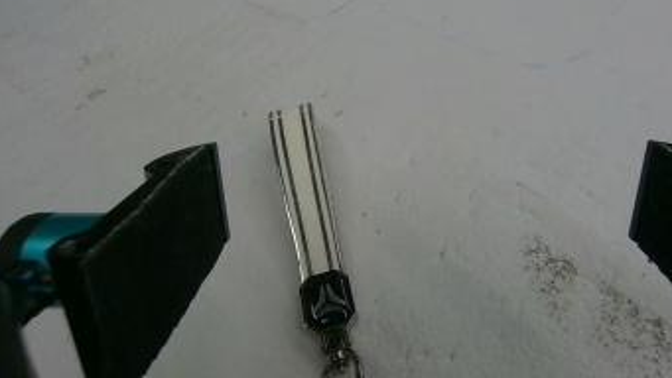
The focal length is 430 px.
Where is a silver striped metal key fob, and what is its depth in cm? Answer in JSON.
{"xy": [328, 308], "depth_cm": 13.1}
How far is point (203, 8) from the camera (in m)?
0.26
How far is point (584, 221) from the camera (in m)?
0.15
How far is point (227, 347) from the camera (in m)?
0.13
